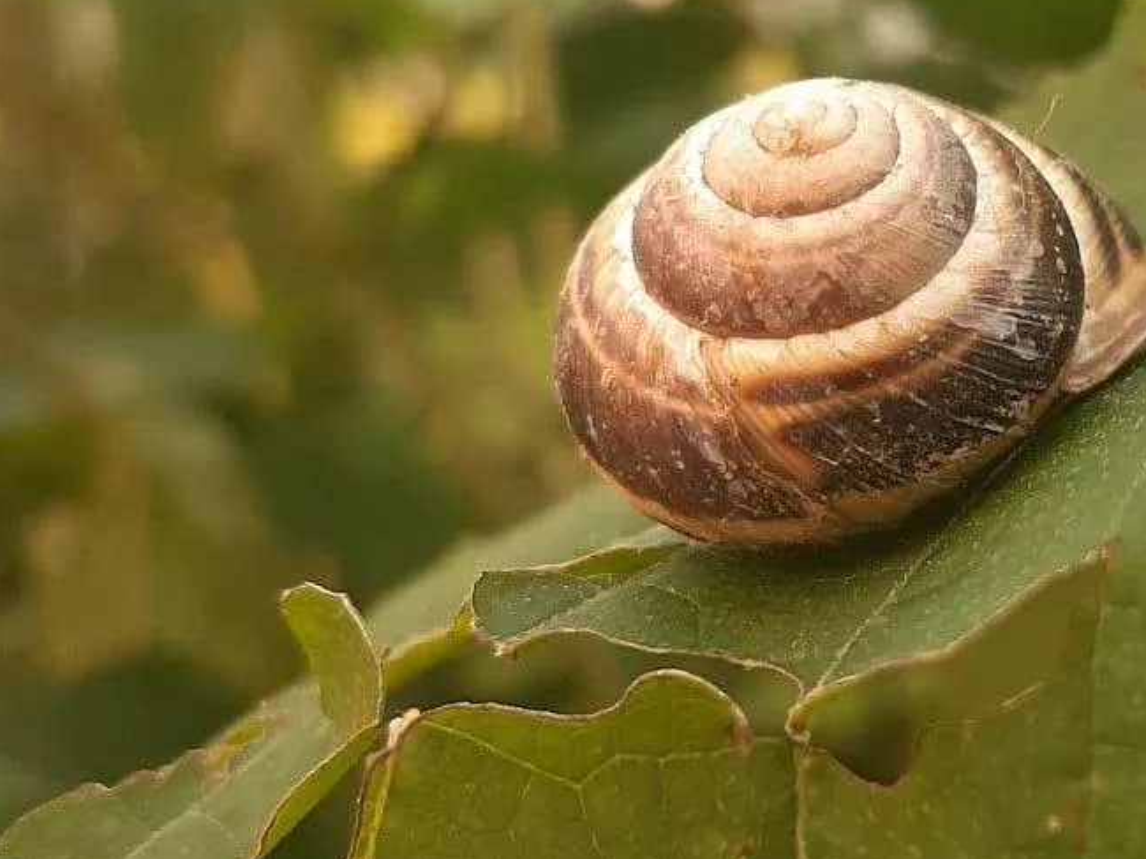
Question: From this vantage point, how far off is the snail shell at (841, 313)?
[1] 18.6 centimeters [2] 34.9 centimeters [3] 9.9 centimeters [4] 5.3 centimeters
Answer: 3

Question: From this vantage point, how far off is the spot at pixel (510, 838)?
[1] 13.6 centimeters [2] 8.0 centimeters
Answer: 2

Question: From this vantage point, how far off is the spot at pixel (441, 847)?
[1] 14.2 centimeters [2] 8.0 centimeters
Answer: 2

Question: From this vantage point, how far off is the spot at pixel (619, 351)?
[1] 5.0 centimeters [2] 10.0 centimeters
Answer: 2

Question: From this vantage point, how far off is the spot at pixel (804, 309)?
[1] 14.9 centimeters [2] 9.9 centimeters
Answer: 2

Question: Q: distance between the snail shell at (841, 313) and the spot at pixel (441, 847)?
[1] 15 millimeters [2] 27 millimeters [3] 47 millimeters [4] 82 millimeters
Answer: 2

